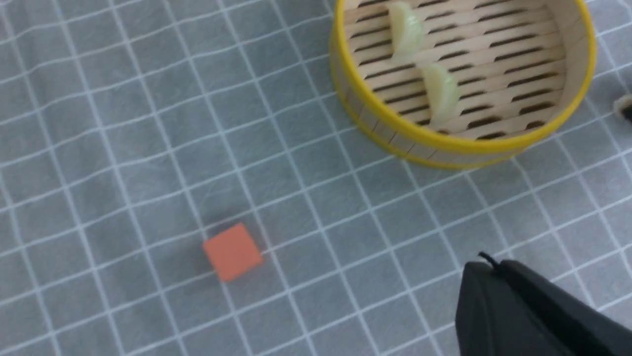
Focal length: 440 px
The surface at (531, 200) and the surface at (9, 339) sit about 459 mm from each other.
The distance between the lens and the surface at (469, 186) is 405 mm.
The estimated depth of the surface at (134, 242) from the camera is 379 mm.
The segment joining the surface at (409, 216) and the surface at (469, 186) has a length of 63 mm.
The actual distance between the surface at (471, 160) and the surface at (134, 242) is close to 296 mm.
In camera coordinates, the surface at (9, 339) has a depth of 362 mm.
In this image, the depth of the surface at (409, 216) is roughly 397 mm.
